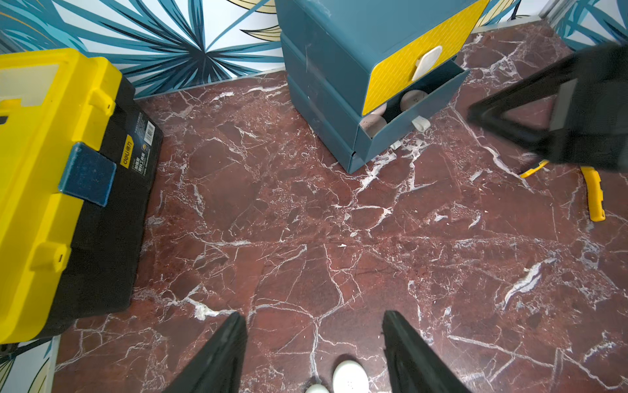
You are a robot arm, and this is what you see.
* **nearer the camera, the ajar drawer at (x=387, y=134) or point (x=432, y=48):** Point (x=432, y=48).
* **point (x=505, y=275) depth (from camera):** 357 mm.
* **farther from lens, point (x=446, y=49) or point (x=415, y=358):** Point (x=446, y=49).
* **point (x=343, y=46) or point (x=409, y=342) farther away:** Point (x=343, y=46).
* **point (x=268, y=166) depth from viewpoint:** 440 mm.
